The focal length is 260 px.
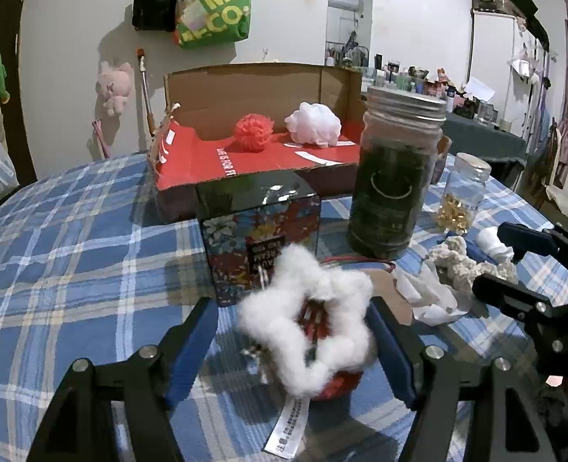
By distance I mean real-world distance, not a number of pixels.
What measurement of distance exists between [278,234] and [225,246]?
3.0 cm

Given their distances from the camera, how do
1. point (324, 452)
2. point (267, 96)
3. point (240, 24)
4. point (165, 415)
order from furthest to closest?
point (240, 24)
point (267, 96)
point (324, 452)
point (165, 415)

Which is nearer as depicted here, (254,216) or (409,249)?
(254,216)

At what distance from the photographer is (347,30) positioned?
3.580 feet

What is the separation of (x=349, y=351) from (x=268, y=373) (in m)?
0.05

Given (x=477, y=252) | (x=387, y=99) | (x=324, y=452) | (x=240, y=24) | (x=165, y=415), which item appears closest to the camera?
(x=165, y=415)

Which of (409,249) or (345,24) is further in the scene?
(345,24)

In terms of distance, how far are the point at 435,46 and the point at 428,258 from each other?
6.361ft

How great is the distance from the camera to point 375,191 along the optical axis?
16.8 centimetres

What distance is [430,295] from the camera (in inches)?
5.50

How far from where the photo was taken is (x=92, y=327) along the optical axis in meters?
0.13

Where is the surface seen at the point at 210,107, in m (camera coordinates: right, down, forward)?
(-0.129, -0.216, 0.402)

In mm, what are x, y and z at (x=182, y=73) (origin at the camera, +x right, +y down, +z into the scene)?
(-173, -265, 351)

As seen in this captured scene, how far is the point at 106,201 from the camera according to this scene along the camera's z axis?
26.2cm

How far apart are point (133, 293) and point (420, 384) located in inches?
6.93

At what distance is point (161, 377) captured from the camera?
64mm

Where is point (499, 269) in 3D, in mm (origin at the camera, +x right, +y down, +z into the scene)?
(168, 29, 148)

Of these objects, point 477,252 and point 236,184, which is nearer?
point 236,184

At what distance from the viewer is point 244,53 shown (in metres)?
1.05

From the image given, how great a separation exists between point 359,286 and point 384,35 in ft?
5.56

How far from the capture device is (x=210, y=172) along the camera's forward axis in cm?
31.3

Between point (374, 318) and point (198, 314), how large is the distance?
0.07 meters

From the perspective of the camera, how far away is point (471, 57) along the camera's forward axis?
1295 millimetres
